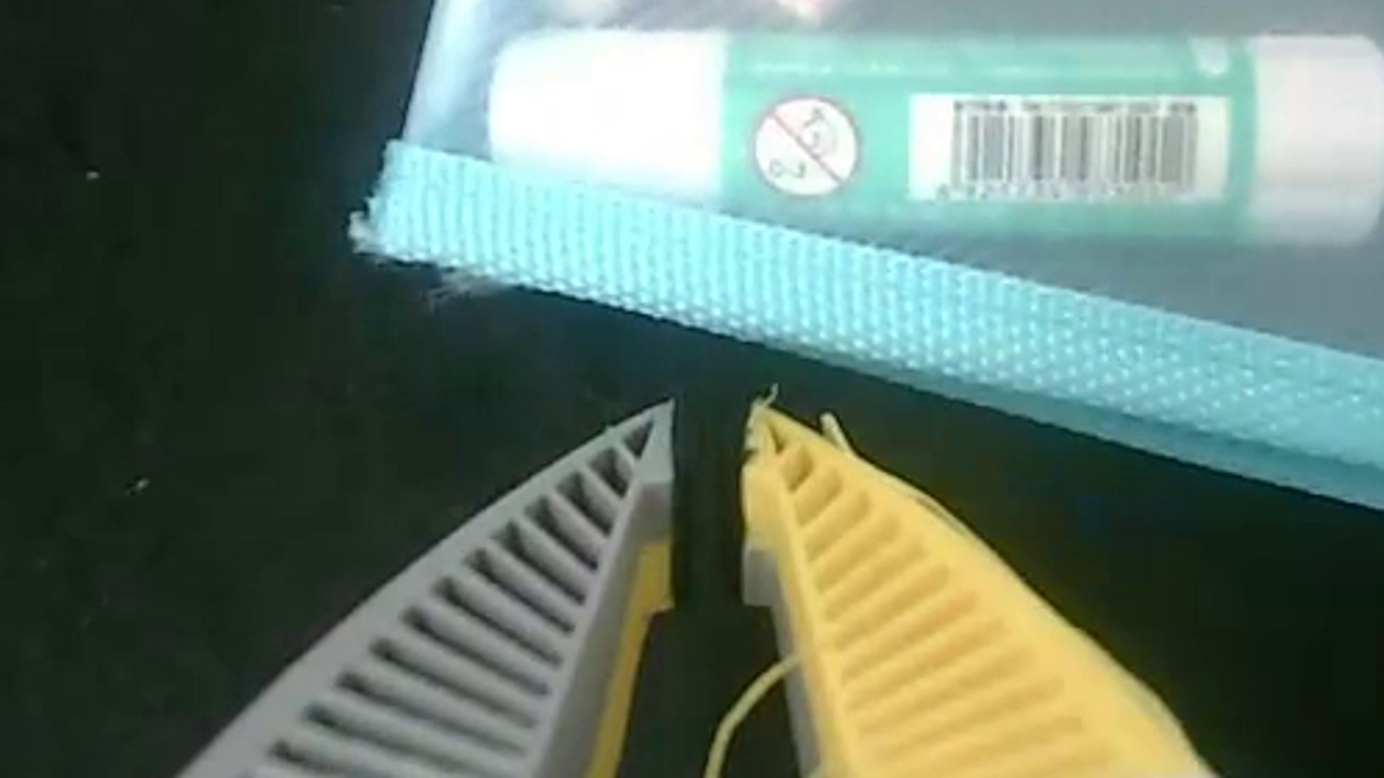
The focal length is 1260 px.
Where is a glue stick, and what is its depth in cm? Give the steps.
Location: (982, 134)
Edge pixels: (939, 234), (941, 40)
Span in the image = √((941 − 939)² + (234 − 40)²) = 194 px
True span ≈ 2.0 cm
Depth = focal length × true span ÷ span in the image = 1260 × 2.0 ÷ 194 = 13.0 cm
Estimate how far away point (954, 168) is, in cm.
12.3
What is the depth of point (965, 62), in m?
0.125
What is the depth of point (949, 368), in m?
0.120
